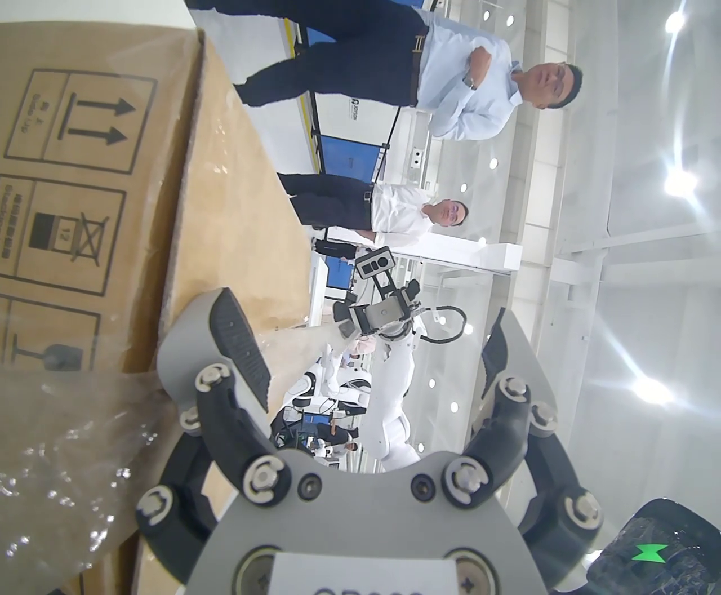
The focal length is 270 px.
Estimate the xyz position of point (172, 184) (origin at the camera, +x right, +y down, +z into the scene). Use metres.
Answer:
(-0.064, -0.037, 0.084)

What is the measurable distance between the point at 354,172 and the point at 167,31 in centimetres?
485.4

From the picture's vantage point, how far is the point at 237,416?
0.239 feet

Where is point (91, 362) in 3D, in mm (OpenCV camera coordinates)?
(-80, 19, 73)

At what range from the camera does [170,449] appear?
0.091 meters

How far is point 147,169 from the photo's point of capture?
7.7cm

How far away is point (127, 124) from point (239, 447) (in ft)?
0.328

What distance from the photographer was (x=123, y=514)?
0.250ft

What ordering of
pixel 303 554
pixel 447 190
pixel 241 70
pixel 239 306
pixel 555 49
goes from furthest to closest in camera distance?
pixel 447 190
pixel 555 49
pixel 241 70
pixel 239 306
pixel 303 554

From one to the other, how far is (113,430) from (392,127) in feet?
12.693

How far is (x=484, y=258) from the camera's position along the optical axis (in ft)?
16.384

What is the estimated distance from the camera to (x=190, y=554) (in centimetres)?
5.8

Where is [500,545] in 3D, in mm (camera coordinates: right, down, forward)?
(26, 50, 51)

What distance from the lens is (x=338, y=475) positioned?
0.202ft

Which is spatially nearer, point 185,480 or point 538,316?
point 185,480

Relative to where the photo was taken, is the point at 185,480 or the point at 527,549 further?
the point at 185,480

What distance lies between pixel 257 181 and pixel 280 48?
270.1 cm

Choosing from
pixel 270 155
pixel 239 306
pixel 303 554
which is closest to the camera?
pixel 303 554

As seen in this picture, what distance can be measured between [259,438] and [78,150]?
3.97 inches

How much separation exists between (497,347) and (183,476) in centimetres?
10.9

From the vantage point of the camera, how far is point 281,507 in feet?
0.183

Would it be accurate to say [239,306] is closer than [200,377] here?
No

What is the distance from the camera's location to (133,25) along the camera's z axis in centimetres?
7.7
